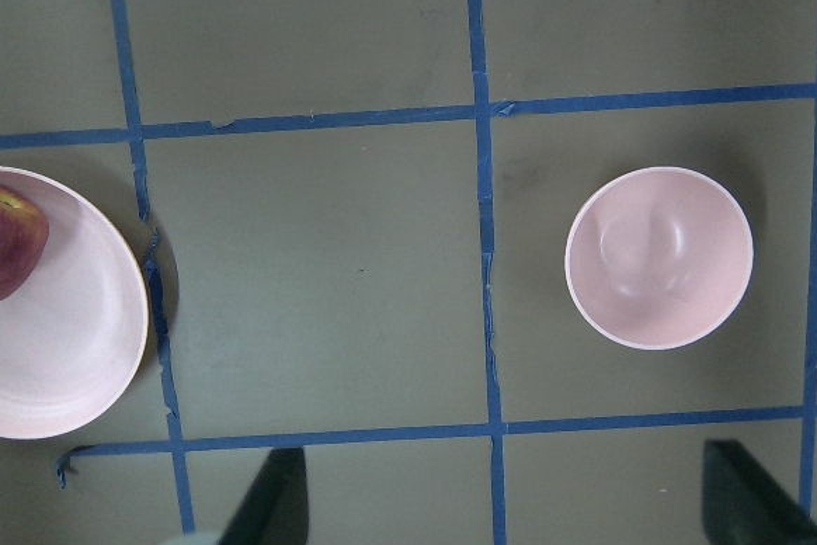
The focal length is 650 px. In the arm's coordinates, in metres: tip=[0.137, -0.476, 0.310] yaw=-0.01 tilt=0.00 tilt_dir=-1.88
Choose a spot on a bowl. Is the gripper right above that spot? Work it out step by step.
Bowl: pixel (660, 250)
Where the gripper would land: (473, 258)
Gap right in the picture ≈ 0.132 m
Gap up in the picture ≈ 0.003 m
Picture right, in the arm's axes = (cos(yaw), sin(yaw)) = (cos(-0.01), sin(-0.01)) = (1.000, -0.010)
Picture up, in the arm's axes = (-sin(yaw), cos(yaw)) = (0.010, 1.000)
Move = gap right · picture right + gap up · picture up = 0.132 · (1.000, -0.010) + 0.003 · (0.010, 1.000) = (0.132, 0.002) m
Goal = tip + move = (0.137, -0.476) + (0.132, 0.002) = (0.269, -0.474) m
Length of the move = √(0.132² + 0.002²) = 0.132 m
Lined up (within 0.02 m)? 0.132 ≥ 0.02, so no
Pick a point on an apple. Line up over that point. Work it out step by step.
Apple: pixel (23, 221)
Where the gripper would land: (473, 258)
Gap right in the picture ≈ -0.288 m
Gap up in the picture ≈ 0.037 m
Picture right, in the arm's axes = (cos(yaw), sin(yaw)) = (cos(-0.01), sin(-0.01)) = (1.000, -0.010)
Picture up, in the arm's axes = (-sin(yaw), cos(yaw)) = (0.010, 1.000)
Move = gap right · picture right + gap up · picture up = -0.288 · (1.000, -0.010) + 0.037 · (0.010, 1.000) = (-0.288, 0.040) m
Goal = tip + move = (0.137, -0.476) + (-0.288, 0.040) = (-0.151, -0.436) m
Length of the move = √((-0.288)² + 0.040²) = 0.291 m
Already lined up (within 0.02 m)? 0.291 ≥ 0.02, so no
